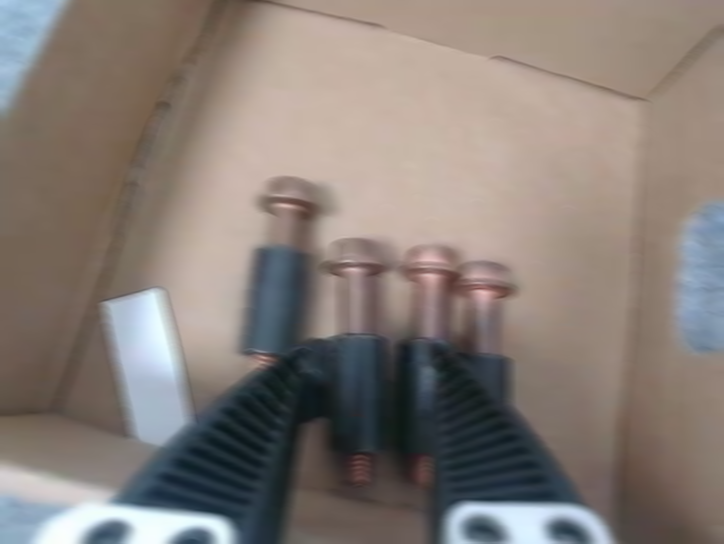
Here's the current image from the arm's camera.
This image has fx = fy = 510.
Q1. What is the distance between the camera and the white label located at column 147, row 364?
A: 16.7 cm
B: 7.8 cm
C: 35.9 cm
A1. A

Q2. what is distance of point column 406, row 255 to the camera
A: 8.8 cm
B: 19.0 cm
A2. B

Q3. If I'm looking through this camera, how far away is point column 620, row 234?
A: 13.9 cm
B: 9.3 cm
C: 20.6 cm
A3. C

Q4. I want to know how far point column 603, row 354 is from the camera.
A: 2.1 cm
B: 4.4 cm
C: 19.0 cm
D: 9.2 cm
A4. C

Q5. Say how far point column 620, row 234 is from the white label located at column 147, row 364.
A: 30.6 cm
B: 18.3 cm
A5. B

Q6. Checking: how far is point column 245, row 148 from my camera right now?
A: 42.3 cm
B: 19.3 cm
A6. B

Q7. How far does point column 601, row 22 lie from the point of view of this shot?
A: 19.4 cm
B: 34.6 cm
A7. A

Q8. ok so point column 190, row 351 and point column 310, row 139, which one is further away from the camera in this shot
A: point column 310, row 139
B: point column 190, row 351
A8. A

